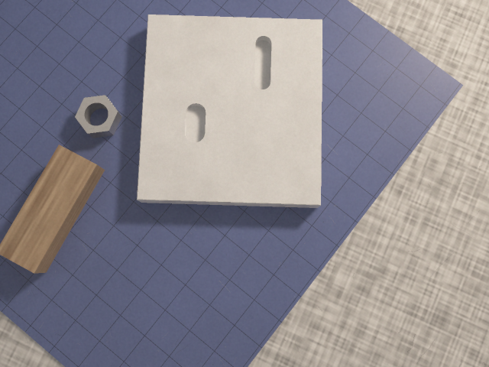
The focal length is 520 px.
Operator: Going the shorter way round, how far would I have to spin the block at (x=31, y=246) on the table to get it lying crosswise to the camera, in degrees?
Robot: 62 deg.
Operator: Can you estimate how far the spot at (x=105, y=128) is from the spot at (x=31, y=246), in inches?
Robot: 4.5 inches.
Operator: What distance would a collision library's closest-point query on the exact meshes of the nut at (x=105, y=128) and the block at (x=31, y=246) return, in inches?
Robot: 0.8 inches.
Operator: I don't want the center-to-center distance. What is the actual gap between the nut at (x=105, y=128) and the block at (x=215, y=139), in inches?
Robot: 0.9 inches.
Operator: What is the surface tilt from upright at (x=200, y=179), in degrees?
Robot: 90 deg.
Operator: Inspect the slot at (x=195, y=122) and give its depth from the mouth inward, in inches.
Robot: 0.3 inches.
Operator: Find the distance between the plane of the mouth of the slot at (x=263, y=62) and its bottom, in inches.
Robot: 0.4 inches.
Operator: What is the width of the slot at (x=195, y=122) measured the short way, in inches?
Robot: 0.7 inches.
